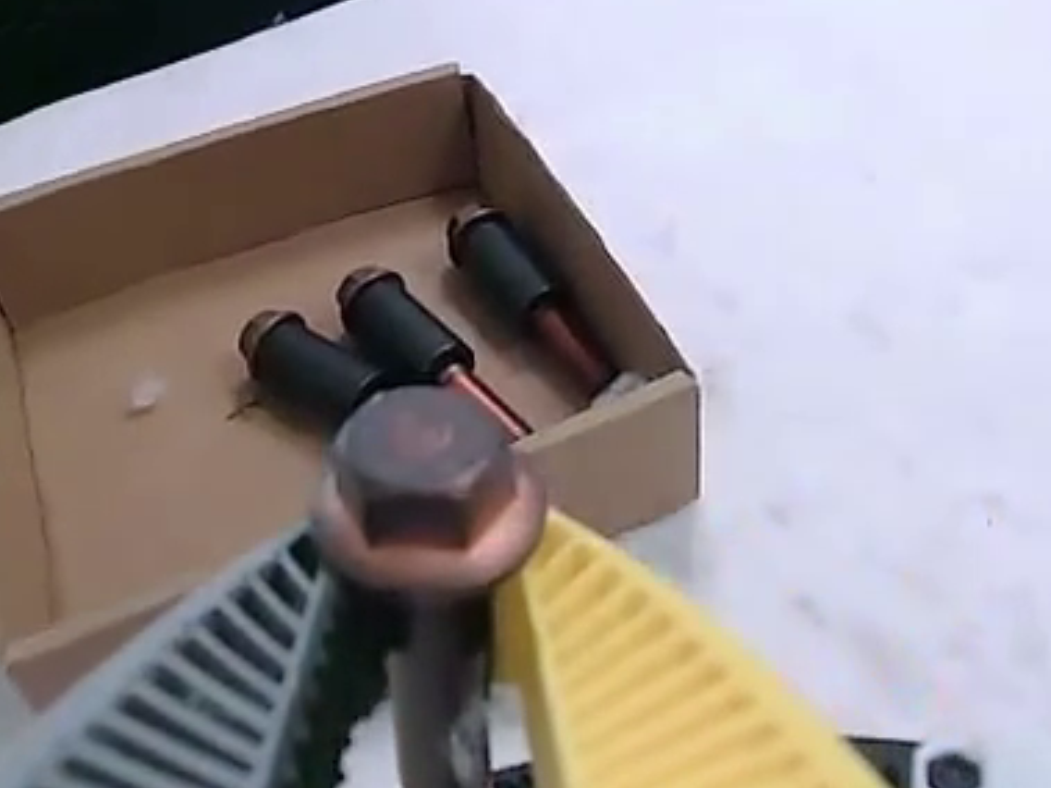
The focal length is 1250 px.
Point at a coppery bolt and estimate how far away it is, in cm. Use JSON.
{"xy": [425, 473], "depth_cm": 10.9}
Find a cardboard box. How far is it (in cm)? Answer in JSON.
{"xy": [103, 278], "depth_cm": 32.5}
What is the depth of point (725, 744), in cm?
9.2
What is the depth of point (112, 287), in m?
0.327
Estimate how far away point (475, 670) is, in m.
0.118
